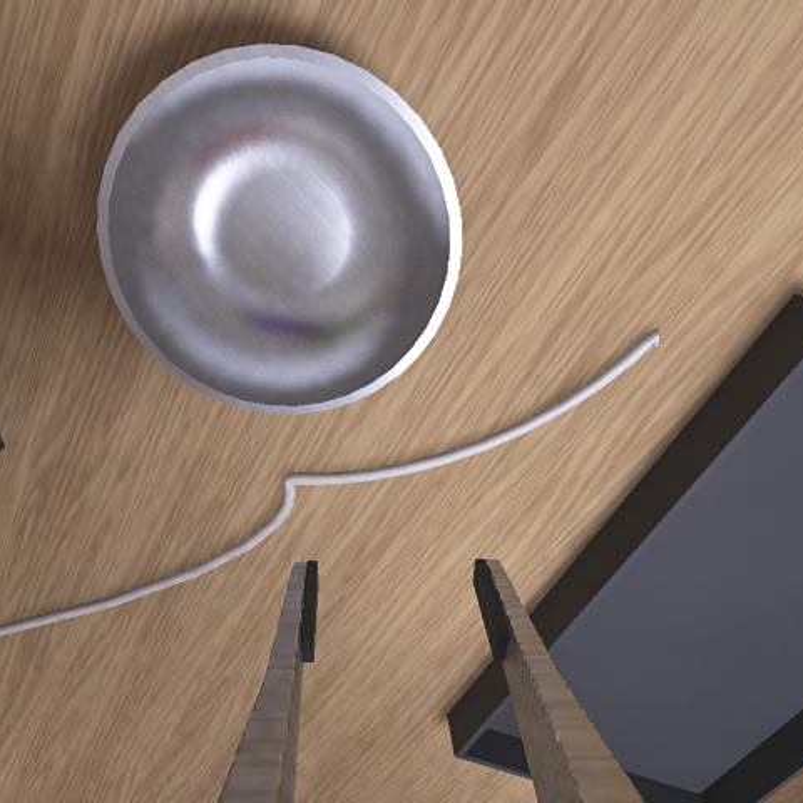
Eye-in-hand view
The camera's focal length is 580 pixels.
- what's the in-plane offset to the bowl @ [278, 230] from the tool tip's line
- You'd go 1.3 inches to the left and 2.5 inches up.
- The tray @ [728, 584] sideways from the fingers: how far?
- 6.4 inches to the right or so.
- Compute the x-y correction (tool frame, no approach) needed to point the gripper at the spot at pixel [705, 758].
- That's 7.4 inches to the right and 8.8 inches down.
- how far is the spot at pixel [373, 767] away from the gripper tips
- The fingertips are 10.0 inches from the spot at pixel [373, 767].
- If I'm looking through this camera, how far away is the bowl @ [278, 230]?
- It's 7.6 inches away.
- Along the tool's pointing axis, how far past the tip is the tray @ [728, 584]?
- It's 3.8 inches.
